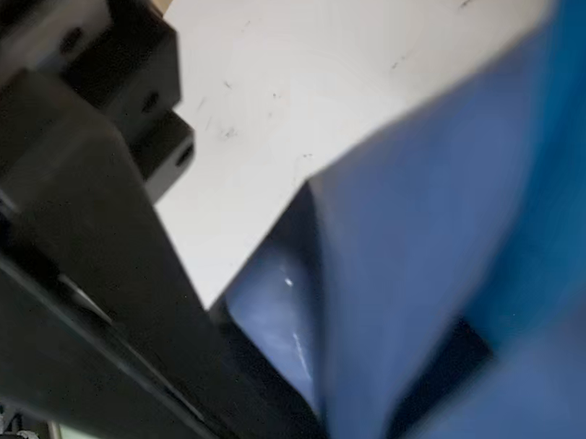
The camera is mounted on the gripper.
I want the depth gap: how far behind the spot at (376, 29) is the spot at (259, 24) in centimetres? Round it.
8 cm

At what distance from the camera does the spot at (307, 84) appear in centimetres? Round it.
34 cm

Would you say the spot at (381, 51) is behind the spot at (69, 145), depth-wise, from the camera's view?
Yep

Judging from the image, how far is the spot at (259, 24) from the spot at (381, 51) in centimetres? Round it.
13 cm

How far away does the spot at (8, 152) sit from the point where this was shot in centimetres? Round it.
7 cm

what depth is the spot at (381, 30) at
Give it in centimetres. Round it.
31 cm

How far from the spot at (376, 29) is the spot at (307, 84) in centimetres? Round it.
5 cm

